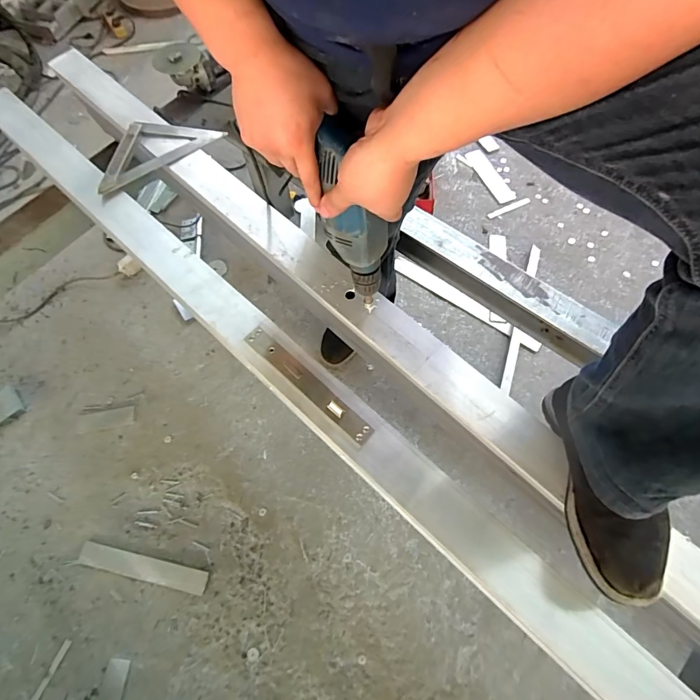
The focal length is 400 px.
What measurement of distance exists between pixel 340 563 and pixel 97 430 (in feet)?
2.49

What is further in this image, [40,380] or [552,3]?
[40,380]

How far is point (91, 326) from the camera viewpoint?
1.25 m

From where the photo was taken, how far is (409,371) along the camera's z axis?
1.896ft

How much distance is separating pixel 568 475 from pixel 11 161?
2.17m

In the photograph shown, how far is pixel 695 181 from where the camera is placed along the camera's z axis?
0.22 m

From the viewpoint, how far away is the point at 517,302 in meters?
0.82

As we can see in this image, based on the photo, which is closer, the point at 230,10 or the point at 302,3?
the point at 302,3

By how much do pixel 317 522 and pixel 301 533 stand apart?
49 mm

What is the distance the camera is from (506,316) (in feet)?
2.88

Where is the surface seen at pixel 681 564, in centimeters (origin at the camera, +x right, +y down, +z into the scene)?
(40.0, 25.8, 48.2)

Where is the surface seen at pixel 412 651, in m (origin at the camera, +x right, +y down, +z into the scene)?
(0.138, 0.666, 0.883)

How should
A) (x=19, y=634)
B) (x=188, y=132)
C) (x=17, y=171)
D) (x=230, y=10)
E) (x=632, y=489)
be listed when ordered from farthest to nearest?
(x=17, y=171), (x=19, y=634), (x=188, y=132), (x=632, y=489), (x=230, y=10)

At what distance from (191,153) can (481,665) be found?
1226mm

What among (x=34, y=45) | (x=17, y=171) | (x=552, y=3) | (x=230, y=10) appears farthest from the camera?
(x=34, y=45)

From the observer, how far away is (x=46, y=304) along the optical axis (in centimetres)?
129.2

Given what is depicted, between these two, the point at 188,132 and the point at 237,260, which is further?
the point at 237,260

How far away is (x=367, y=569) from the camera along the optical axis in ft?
3.17

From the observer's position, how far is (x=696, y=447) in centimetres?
33.0

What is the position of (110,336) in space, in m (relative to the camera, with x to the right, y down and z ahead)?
(-0.748, -0.043, 1.245)

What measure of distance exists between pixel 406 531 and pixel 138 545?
0.67 m

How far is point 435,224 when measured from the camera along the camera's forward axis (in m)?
0.88

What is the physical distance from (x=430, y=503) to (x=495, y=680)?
66.4 cm
